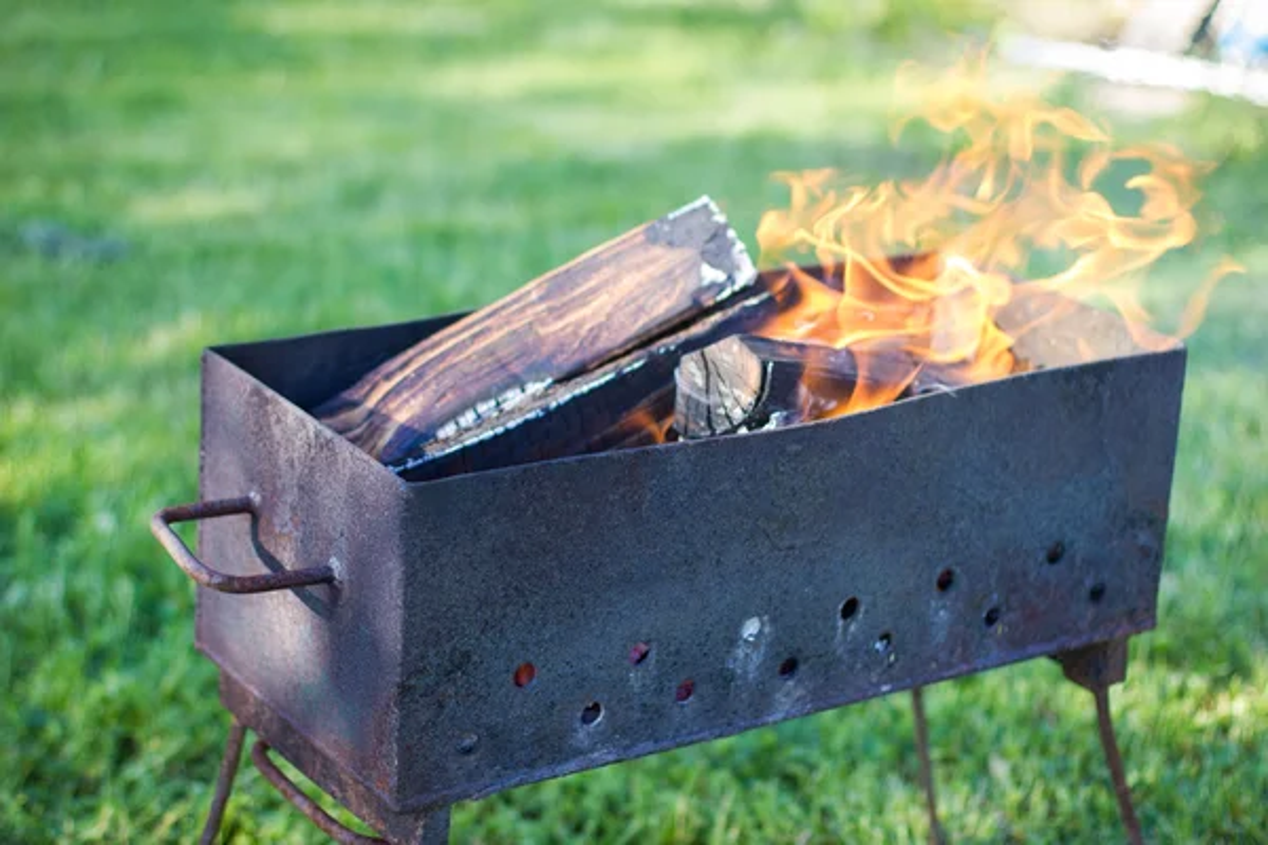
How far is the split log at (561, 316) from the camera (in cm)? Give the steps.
Edge pixels: (353, 443), (739, 238)
True size ≈ 25.5 cm
Size in pixels = √((739 - 353)² + (443 - 238)²) = 437 px
Focal length ≈ 3760 px
Distance = focal length × true size / size in pixels = 3760 × 25.5 / 437 = 219.4 cm
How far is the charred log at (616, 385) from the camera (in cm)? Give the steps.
Edge pixels: (406, 481), (774, 297)
True size ≈ 23.6 cm
Size in pixels = √((774 - 406)² + (481 - 297)²) = 411 px
Distance = focal length × true size / size in pixels = 3760 × 23.6 / 411 = 215.9 cm
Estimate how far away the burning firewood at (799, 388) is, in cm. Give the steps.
Edge pixels: (673, 418), (959, 377)
True size ≈ 16.5 cm
Size in pixels = √((959 - 673)² + (418 - 377)²) = 289 px
Distance = focal length × true size / size in pixels = 3760 × 16.5 / 289 = 214.7 cm
